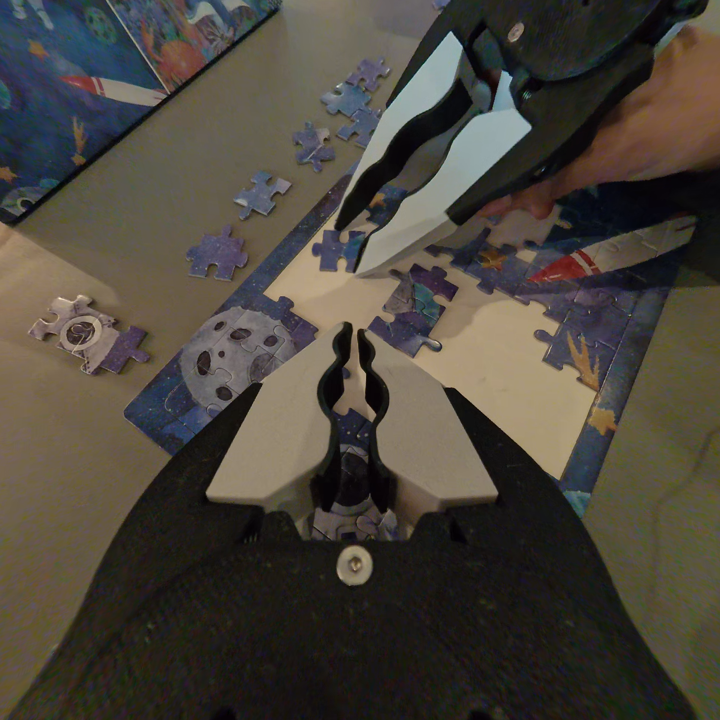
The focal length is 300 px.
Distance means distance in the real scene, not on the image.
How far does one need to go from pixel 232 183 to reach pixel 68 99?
110 millimetres

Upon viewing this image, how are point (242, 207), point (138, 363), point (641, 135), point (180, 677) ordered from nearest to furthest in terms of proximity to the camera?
point (180, 677) → point (641, 135) → point (138, 363) → point (242, 207)

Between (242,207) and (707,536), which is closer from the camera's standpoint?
(707,536)

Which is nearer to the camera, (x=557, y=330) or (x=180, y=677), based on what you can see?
(x=180, y=677)

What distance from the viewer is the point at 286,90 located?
243 mm

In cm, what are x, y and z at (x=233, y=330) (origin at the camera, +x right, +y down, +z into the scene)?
(-7.2, -1.7, 17.3)

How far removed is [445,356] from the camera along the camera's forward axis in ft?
0.554

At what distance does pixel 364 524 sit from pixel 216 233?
0.634 feet

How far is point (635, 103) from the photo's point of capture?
12.1 cm

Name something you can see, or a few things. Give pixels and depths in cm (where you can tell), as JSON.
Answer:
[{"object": "puzzle box", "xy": [78, 97], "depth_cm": 19.8}, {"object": "ring", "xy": [86, 335]}, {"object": "puzzle tray", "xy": [487, 370], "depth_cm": 16.6}]

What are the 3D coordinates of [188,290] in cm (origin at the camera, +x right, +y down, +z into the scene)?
(-10.4, -4.2, 18.2)

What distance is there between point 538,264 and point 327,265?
131 mm

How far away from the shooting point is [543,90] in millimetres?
111

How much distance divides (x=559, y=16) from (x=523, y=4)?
0.017 meters

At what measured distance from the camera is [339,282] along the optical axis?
184mm

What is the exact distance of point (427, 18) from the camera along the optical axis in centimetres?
27.5

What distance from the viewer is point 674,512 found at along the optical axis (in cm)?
14.3

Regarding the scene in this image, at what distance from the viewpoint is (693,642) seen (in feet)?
0.415
